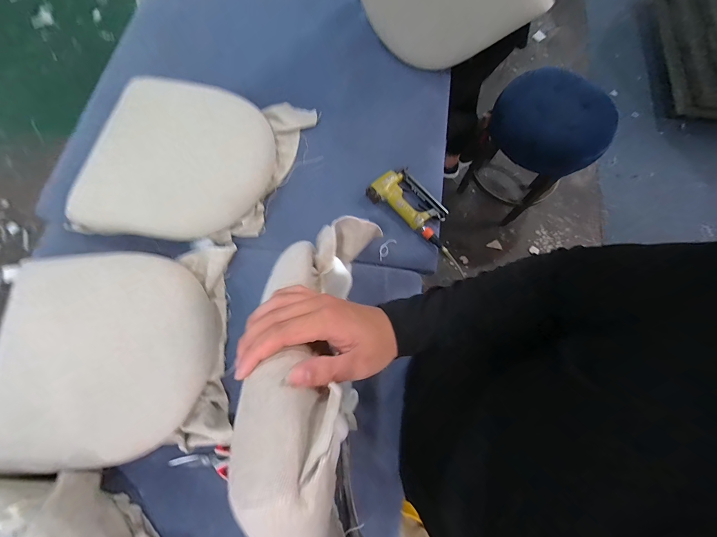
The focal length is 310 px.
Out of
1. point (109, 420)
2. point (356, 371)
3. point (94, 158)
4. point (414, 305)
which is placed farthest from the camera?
point (94, 158)

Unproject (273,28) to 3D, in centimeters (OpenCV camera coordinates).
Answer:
(-28.2, -80.0, 103.7)

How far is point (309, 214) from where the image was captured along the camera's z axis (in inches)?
35.64

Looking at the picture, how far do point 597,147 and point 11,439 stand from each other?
1907 millimetres

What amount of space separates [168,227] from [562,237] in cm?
173.7

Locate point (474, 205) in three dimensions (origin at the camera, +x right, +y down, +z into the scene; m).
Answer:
(0.631, -0.344, 1.699)

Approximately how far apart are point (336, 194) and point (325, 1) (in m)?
0.609

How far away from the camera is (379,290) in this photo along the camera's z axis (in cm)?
80.2

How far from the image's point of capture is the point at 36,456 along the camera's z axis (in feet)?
1.998

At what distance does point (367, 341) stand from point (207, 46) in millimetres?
1255

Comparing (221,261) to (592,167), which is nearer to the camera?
(221,261)

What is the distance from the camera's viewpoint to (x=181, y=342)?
65.1 centimetres

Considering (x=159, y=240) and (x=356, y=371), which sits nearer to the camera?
(x=356, y=371)

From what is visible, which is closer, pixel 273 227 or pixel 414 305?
pixel 414 305

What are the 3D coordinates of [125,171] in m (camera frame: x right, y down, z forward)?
(-0.587, -0.245, 0.784)

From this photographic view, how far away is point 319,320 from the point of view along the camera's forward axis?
274mm

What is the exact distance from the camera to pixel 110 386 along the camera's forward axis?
639 mm

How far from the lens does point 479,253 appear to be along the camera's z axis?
1635mm

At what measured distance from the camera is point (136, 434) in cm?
64.6

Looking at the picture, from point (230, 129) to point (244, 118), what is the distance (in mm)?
50

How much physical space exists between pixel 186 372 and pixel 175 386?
3.7 cm

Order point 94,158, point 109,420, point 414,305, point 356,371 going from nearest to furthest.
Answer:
1. point 356,371
2. point 414,305
3. point 109,420
4. point 94,158

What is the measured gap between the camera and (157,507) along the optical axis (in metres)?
0.649
